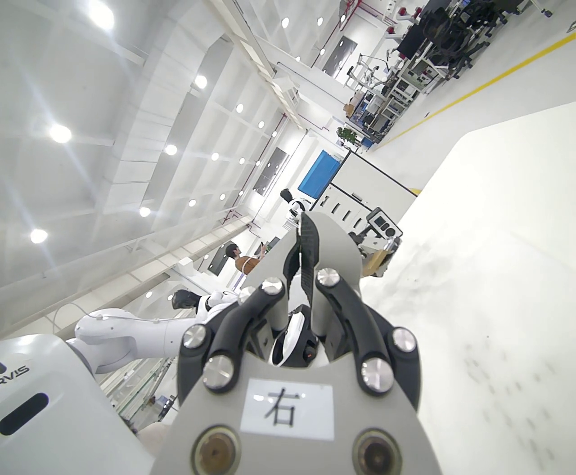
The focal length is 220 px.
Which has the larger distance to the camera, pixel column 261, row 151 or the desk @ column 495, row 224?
It's pixel column 261, row 151.
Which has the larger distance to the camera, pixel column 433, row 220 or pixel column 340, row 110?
It's pixel column 340, row 110.
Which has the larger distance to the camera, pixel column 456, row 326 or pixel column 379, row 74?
It's pixel column 379, row 74.
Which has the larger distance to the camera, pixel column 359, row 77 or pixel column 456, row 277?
It's pixel column 359, row 77.
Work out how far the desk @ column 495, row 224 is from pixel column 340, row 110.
They're about 19.4 feet apart.
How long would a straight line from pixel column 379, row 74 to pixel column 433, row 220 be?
22.9 feet or so.
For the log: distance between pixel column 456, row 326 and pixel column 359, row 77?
~23.9 feet
